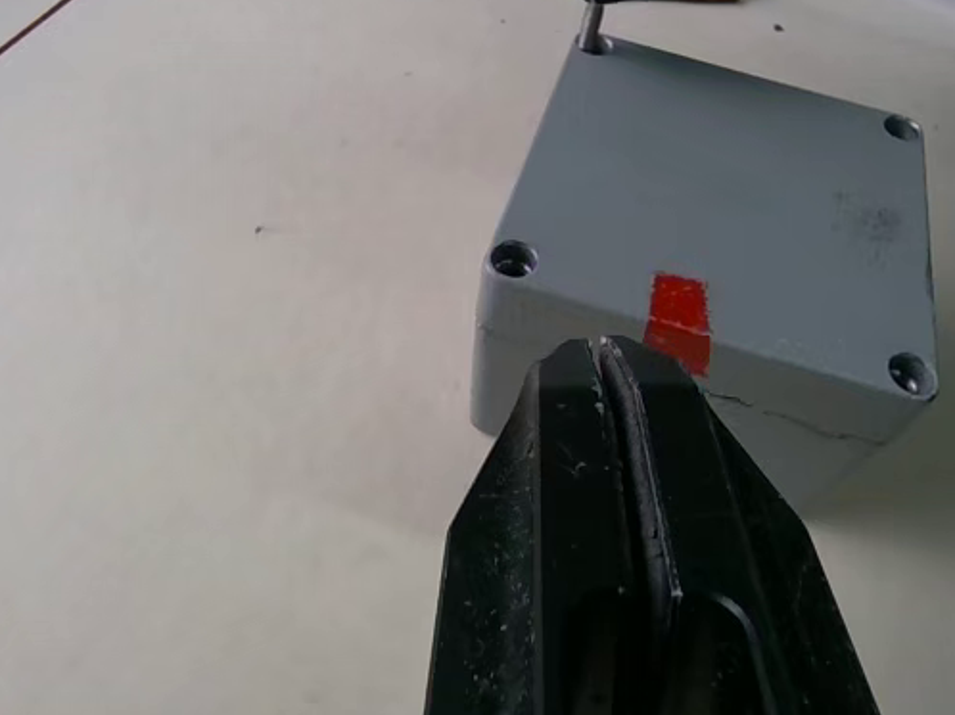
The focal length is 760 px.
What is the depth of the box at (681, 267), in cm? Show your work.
Real span ≈ 7.7 cm
Opposite edges: (499, 224), (936, 327)
Span in pixels = sqrt((936 - 499)^2 + (327 - 224)^2) = 449 px
Distance = focal length * real span / span in pixels = 760 * 7.7 / 449 = 13.0 cm
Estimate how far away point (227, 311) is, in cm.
18.1
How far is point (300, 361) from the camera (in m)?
0.175
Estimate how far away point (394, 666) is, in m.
0.142
